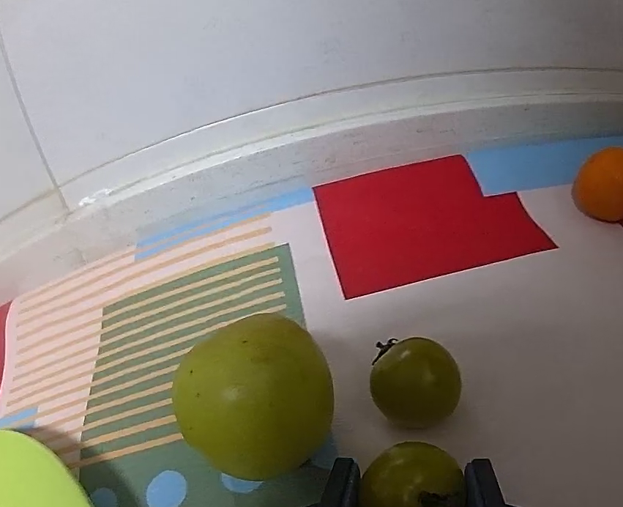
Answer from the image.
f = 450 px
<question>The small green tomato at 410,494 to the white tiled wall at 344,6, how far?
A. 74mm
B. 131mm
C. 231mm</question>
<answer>C.</answer>
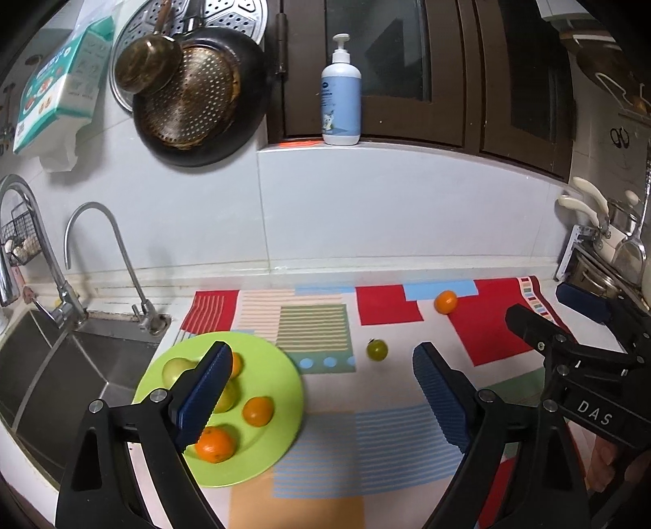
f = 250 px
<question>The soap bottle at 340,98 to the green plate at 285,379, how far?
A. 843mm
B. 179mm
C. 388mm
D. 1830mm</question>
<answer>C.</answer>
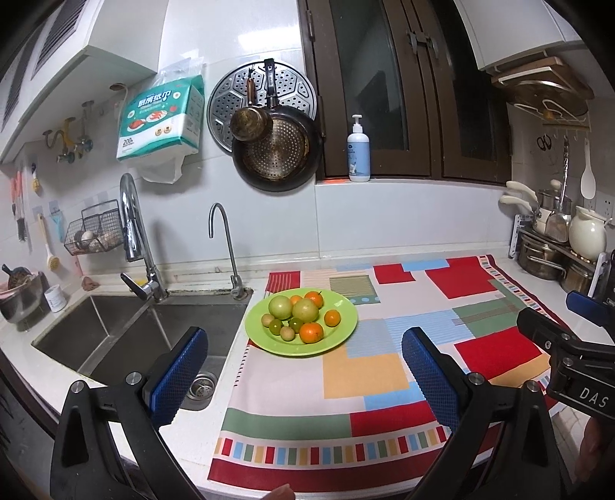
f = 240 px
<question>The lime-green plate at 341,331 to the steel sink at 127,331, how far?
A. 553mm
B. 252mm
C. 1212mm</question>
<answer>A.</answer>
